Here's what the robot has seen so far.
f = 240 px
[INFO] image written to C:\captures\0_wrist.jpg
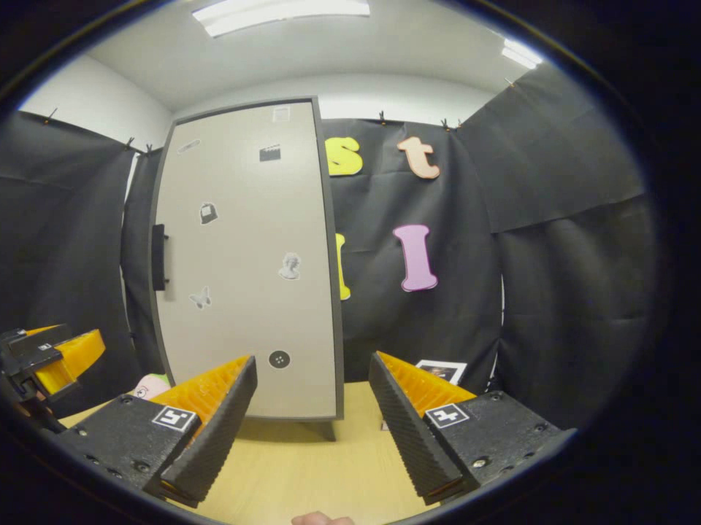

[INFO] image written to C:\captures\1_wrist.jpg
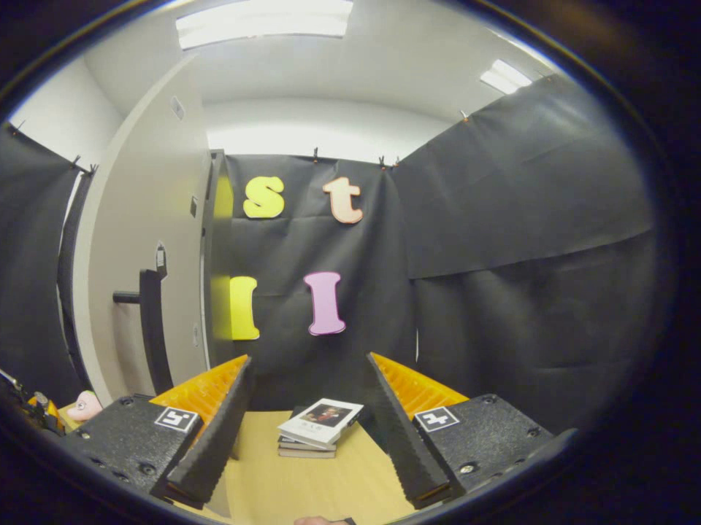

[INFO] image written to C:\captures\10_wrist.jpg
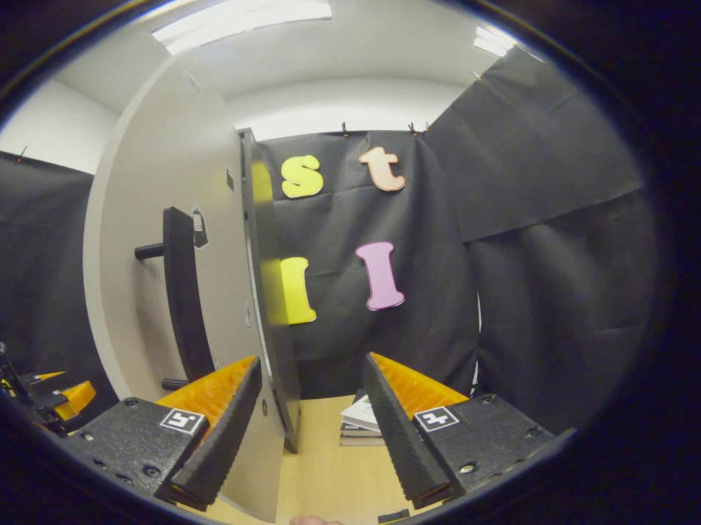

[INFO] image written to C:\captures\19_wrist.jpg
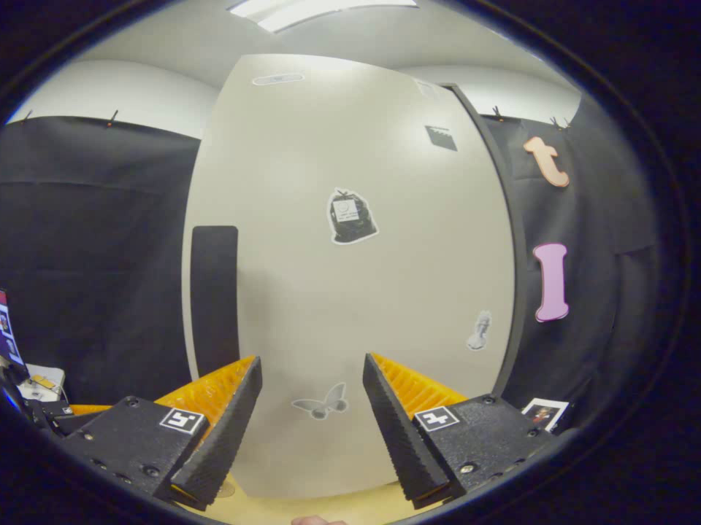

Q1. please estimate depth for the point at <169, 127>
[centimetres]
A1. About 64.6 centimeters.

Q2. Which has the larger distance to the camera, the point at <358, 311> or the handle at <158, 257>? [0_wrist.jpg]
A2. It would be the point at <358, 311>.

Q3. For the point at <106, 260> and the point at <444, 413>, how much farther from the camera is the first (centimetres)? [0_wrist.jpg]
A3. Around 59.4 centimeters deeper.

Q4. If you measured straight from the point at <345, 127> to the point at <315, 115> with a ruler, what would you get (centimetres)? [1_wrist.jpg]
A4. approx 13.8 centimeters

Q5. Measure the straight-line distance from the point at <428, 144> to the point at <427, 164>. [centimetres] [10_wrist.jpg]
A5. They're about 16.6 centimeters apart.

